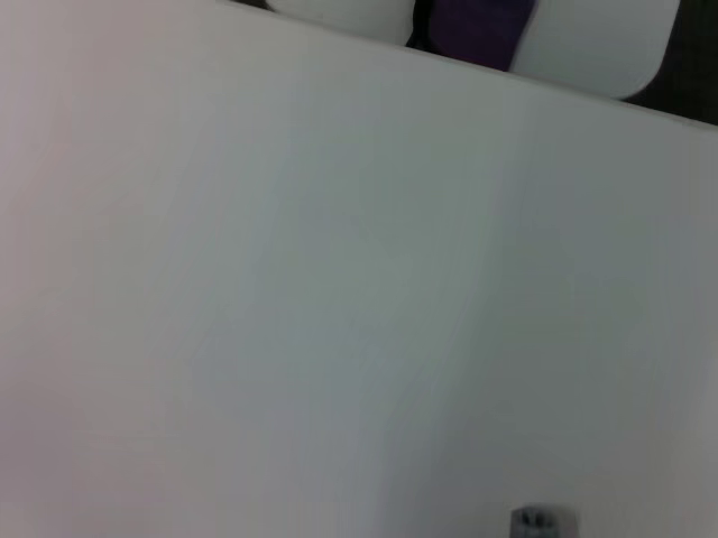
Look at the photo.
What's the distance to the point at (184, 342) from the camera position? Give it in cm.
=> 18.2 cm
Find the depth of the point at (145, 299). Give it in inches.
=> 7.1 in
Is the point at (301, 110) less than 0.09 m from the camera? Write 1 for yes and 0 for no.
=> 0
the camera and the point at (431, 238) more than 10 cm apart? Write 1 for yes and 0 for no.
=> 1
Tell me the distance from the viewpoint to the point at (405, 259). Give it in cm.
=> 17.7 cm
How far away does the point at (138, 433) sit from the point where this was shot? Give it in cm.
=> 18.6 cm
